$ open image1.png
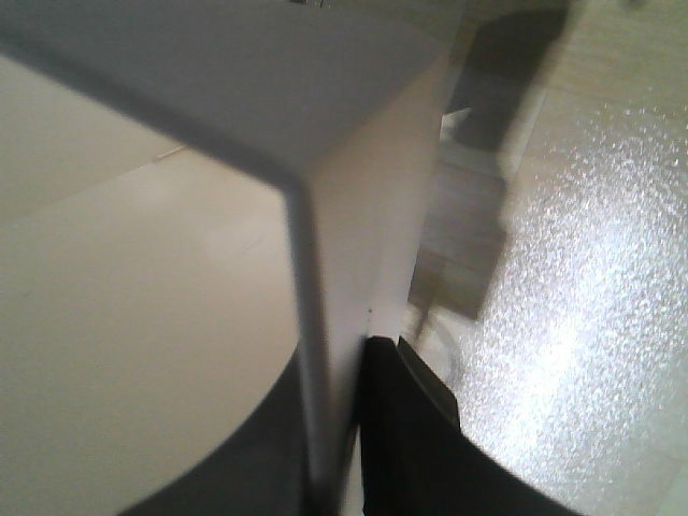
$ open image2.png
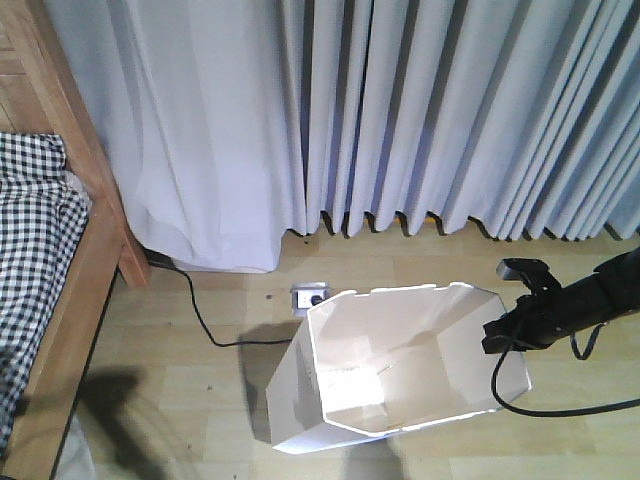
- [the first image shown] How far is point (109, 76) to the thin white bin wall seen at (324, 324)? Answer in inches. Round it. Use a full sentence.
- The direct distance between point (109, 76) and the thin white bin wall seen at (324, 324) works out to 2 in.
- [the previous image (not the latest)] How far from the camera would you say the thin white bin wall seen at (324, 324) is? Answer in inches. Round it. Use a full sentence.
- The image puts the thin white bin wall seen at (324, 324) at a depth of 3 in.
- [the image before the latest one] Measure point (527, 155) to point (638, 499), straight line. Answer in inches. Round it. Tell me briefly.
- Point (527, 155) and point (638, 499) sit about 17 in from each other.
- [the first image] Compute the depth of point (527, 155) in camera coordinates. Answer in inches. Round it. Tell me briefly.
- From the lens, point (527, 155) is about 25 in away.
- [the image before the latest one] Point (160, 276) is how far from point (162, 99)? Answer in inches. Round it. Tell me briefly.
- From point (162, 99) to point (160, 276) it is 12 in.
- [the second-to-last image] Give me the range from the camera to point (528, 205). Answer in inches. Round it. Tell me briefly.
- The range from the camera to point (528, 205) is 25 in.
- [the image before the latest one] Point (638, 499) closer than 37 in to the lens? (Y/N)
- Y
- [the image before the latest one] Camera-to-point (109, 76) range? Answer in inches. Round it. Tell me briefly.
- Measured from the camera, point (109, 76) is 3 in away.
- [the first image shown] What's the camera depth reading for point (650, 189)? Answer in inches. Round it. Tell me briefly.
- Along the camera's viewing axis, point (650, 189) is 23 in out.
